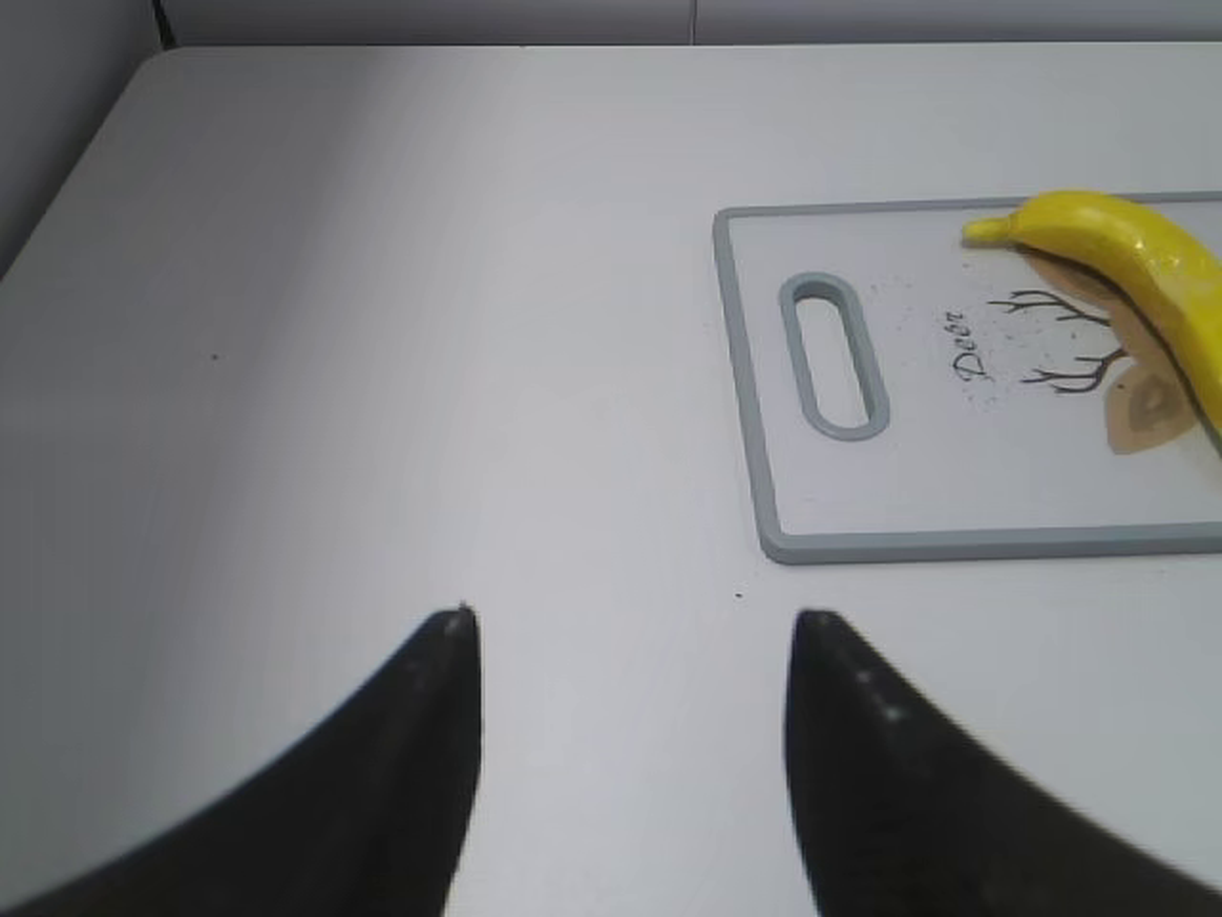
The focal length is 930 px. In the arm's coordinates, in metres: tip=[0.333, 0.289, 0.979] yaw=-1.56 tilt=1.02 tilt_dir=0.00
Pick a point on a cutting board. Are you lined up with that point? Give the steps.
Cutting board: at (919, 545)
Where the gripper would land if lowered vertically: below the image
Gap right in the image ≈ 0.125 m
Gap up in the image ≈ 0.155 m
Image right, in the arm's axes = (cos(yaw), sin(yaw)) = (cos(-1.56), sin(-1.56)) = (0.011, -1.000)
Image up, in the arm's axes = (-sin(yaw), cos(yaw)) = (1.000, 0.011)
Move = gap right × image right + gap up × image up = 0.125 × (0.011, -1.000) + 0.155 × (1.000, 0.011) = (0.156, -0.123) m
New position = tip + move = (0.333, 0.289) + (0.156, -0.123) = (0.489, 0.166) m
Length of the move = √(0.156² + (-0.123)²) = 0.199 m
Lined up (within 0.02 m)? 0.199 ≥ 0.02, so no
